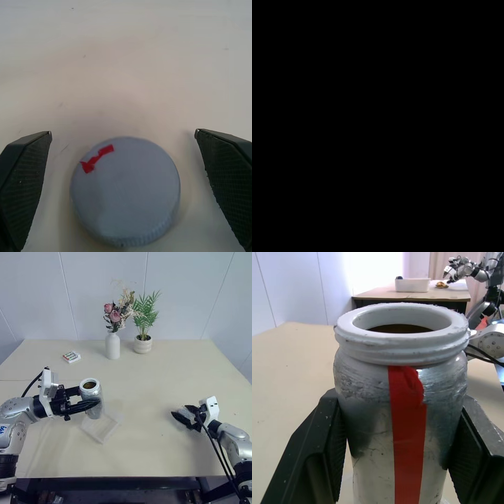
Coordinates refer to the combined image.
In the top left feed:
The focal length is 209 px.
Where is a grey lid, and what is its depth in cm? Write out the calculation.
Position in the image: (125, 190)
Opposite edges: (70, 191), (180, 191)
Size in the image = 180 - 70 = 110 px
Physical size ≈ 4.2 cm
Depth = focal length · physical size / size in the image = 209 · 4.2 / 110 = 8.0 cm
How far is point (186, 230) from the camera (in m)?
0.08
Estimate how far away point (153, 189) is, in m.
0.08
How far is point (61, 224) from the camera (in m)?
0.09
